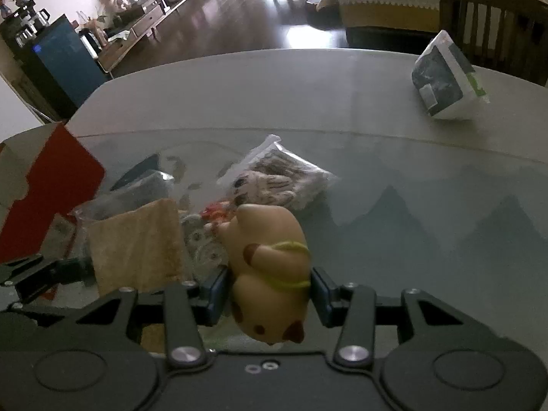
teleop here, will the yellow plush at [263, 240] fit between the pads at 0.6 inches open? no
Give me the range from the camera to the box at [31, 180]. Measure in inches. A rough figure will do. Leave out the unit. 10
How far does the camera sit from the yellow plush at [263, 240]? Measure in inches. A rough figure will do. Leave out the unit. 5
